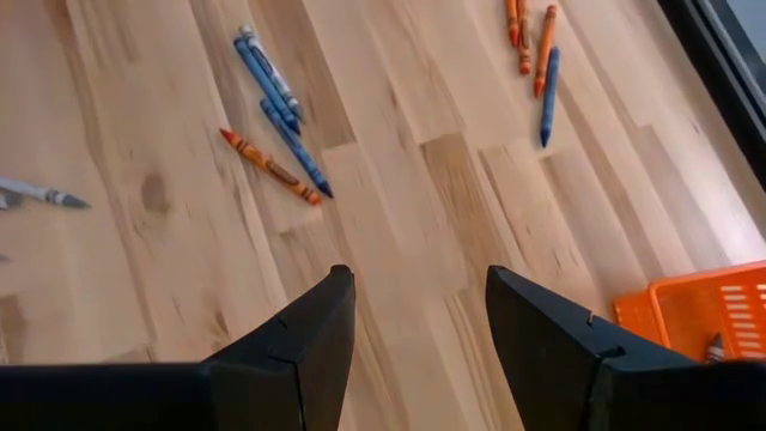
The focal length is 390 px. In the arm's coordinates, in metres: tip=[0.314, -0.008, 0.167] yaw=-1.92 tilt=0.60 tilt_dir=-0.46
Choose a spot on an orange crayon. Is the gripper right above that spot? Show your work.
Orange crayon: at (269, 167)
Going straight down, the gripper lands at: (387, 298)
Gap right in the image ≈ -0.088 m
Gap up in the image ≈ 0.095 m
Image right, in the arm's axes = (cos(yaw), sin(yaw)) = (cos(-1.92), sin(-1.92)) = (-0.342, -0.940)
Image up, in the arm's axes = (-sin(yaw), cos(yaw)) = (0.940, -0.342)
Move = gap right × image right + gap up × image up = -0.088 × (-0.342, -0.940) + 0.095 × (0.940, -0.342) = (0.119, 0.050) m
Target = tip + move = (0.314, -0.008) + (0.119, 0.050) = (0.433, 0.042) m
Length of the move = √(0.119² + 0.050²) = 0.129 m
Lined up (within 0.02 m)? 0.129 ≥ 0.02, so no
